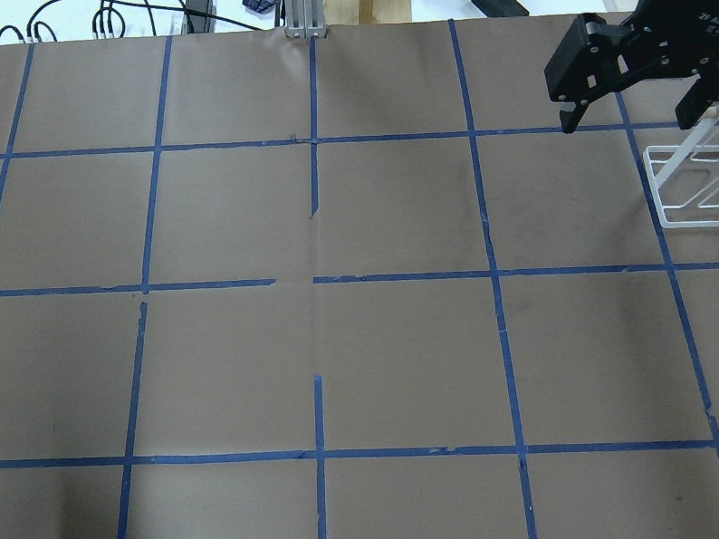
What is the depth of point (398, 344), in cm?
83.8
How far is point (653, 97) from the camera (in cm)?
97.7
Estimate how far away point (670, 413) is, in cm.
78.5
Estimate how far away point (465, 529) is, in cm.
74.1
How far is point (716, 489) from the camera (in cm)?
74.4
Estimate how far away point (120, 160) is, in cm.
98.9
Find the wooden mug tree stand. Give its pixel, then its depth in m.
(367, 4), 1.141 m
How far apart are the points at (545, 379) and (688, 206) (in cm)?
34.5
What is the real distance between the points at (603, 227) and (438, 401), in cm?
35.4
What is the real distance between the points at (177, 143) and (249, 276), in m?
0.263
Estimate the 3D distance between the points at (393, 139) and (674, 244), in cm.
42.3
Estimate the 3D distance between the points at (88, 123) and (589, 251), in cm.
79.2
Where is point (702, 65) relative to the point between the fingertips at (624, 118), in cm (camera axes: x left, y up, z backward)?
-0.8, 1.1, 8.6
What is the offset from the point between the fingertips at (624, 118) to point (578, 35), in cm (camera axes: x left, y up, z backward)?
7.3, 3.2, 8.3
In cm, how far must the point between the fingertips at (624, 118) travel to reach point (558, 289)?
39.0
